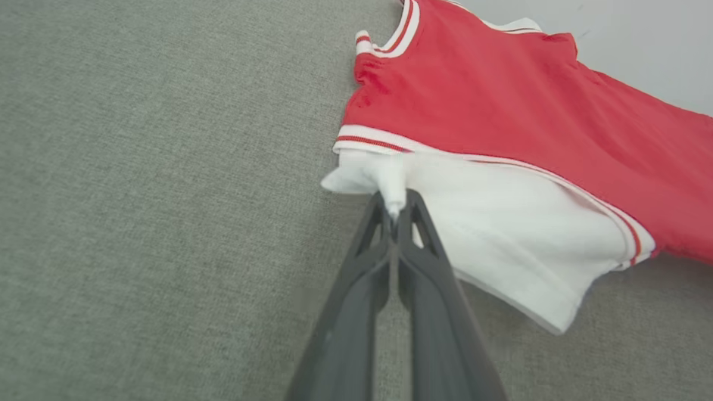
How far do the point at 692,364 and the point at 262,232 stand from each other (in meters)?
0.230

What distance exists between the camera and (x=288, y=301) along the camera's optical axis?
15.3cm

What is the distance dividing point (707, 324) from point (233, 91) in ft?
0.972

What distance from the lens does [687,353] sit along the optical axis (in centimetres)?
18.4

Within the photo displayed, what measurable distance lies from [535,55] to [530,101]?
0.076 metres

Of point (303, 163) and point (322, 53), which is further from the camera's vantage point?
point (322, 53)

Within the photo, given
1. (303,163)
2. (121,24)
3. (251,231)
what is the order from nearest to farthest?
(251,231) < (303,163) < (121,24)

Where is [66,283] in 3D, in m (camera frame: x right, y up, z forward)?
(-0.103, -0.029, 0.140)

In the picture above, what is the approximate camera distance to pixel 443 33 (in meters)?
0.272

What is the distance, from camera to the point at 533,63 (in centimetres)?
29.9

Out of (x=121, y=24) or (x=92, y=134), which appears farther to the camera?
(x=121, y=24)

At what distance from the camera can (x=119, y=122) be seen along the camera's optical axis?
0.561 feet

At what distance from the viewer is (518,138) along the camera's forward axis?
0.226 metres

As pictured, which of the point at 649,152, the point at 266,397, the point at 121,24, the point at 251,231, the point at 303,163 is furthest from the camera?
the point at 649,152

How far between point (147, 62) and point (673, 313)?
1.036 ft

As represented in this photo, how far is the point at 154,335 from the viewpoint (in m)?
0.140

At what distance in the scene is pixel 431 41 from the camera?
10.59 inches

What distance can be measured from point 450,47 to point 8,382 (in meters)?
0.286

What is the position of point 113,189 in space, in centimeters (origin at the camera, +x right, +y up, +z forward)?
(-9.9, 0.5, 15.7)

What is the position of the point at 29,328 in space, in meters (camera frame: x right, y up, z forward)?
(-0.109, -0.043, 0.132)

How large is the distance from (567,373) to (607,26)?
22.86 inches

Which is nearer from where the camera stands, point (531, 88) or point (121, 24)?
point (121, 24)

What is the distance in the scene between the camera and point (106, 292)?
0.141 m
